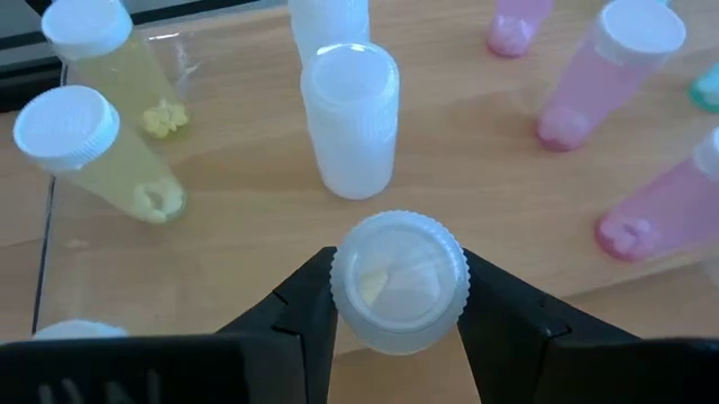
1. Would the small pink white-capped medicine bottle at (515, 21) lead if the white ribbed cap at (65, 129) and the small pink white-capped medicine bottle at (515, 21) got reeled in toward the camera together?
no
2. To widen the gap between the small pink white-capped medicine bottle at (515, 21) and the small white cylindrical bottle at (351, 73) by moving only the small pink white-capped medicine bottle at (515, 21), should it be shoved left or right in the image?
right
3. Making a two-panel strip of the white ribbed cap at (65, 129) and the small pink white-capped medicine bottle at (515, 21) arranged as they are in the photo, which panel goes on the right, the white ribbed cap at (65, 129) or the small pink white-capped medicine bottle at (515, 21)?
the small pink white-capped medicine bottle
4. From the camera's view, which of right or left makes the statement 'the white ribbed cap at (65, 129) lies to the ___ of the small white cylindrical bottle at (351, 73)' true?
left
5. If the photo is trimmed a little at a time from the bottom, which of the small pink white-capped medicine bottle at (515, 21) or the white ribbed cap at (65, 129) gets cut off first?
the white ribbed cap
